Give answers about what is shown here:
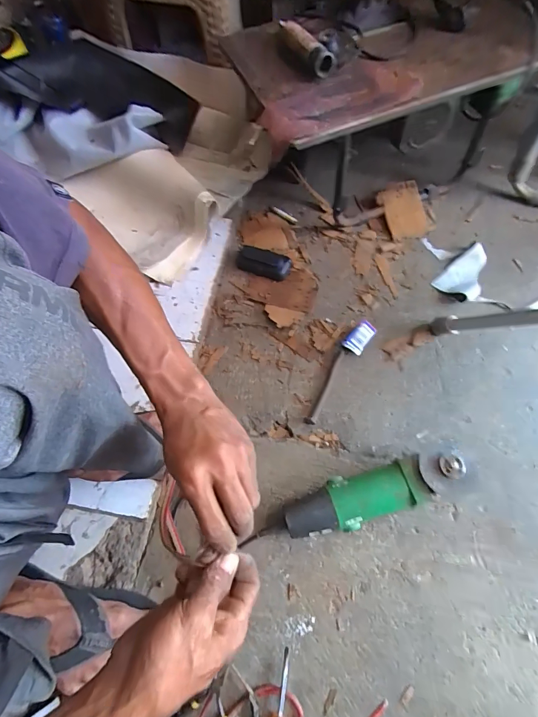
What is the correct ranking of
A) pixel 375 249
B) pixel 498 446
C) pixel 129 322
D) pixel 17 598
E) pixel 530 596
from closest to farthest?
pixel 129 322
pixel 17 598
pixel 530 596
pixel 498 446
pixel 375 249

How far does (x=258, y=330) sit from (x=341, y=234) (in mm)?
277

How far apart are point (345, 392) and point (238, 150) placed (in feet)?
1.92

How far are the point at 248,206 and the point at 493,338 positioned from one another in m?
0.56

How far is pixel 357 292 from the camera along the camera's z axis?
71.0cm

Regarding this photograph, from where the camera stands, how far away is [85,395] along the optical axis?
260mm

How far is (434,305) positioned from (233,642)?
0.62m

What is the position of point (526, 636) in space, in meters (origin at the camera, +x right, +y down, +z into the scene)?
(0.327, 0.353, 0.478)

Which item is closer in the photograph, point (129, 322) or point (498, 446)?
point (129, 322)

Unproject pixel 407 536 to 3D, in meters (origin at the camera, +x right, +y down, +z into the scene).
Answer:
(0.196, 0.252, 0.534)

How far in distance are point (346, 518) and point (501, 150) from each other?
84.7 centimetres

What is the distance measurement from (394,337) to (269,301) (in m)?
0.24

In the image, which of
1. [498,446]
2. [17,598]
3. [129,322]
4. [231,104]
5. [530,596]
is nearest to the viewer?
[129,322]

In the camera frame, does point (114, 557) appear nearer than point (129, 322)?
No

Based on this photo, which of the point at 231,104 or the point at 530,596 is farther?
the point at 231,104

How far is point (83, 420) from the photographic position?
28.4cm

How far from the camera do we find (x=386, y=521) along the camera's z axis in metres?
0.54

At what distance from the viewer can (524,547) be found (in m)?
0.52

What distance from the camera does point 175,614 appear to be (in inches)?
11.04

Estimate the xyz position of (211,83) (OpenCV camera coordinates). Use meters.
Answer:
(-0.125, -0.599, 0.820)

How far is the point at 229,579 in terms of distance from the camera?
1.061 ft

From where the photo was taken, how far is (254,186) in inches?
32.59

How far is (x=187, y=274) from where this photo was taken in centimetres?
73.0
